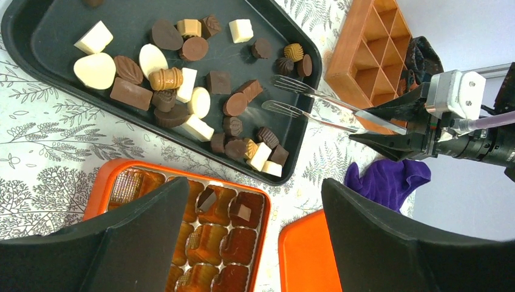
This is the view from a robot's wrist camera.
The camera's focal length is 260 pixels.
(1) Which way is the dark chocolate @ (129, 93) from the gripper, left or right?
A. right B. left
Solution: B.
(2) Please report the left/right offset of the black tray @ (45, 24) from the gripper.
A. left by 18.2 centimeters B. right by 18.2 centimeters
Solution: A.
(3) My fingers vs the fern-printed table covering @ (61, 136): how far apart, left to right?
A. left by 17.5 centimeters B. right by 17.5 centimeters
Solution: A.
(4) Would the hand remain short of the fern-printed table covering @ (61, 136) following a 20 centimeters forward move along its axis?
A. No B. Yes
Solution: A.
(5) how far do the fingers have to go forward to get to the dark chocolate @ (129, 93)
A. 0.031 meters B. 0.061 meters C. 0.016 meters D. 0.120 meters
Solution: D.
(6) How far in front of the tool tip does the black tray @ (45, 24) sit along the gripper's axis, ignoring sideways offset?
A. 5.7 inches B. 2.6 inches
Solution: A.
